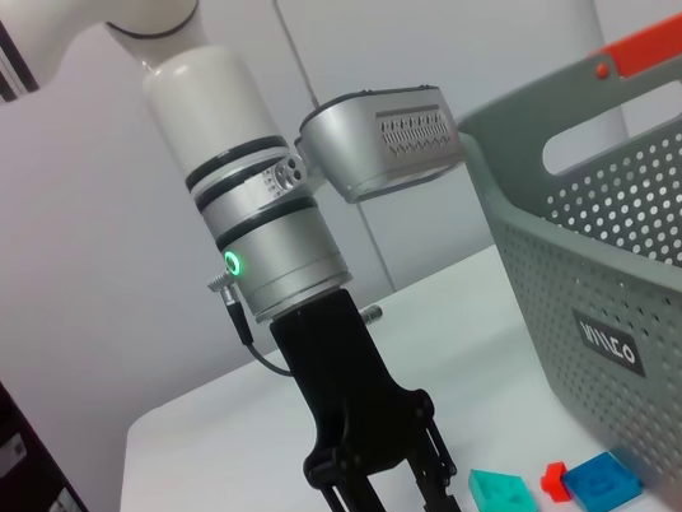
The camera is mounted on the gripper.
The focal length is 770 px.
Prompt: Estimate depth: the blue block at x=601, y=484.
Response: Roughly 41.6 centimetres

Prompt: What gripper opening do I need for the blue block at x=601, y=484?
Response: Roughly 3.4 centimetres

